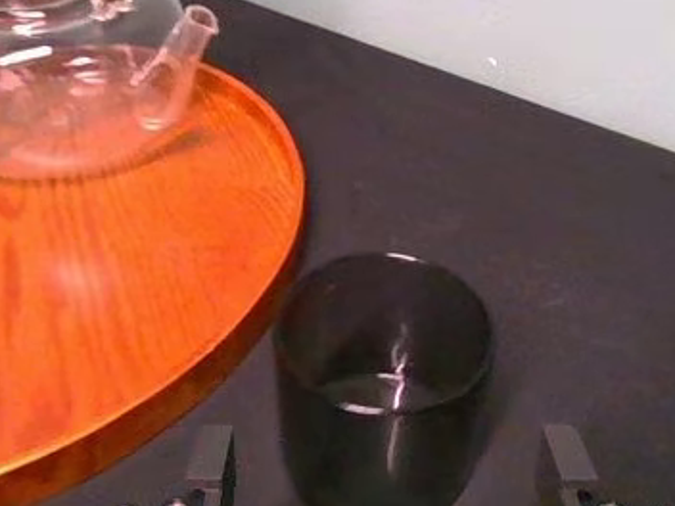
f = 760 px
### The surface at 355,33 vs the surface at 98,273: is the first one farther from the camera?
yes

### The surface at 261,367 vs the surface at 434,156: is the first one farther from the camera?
no

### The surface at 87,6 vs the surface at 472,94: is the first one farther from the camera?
no

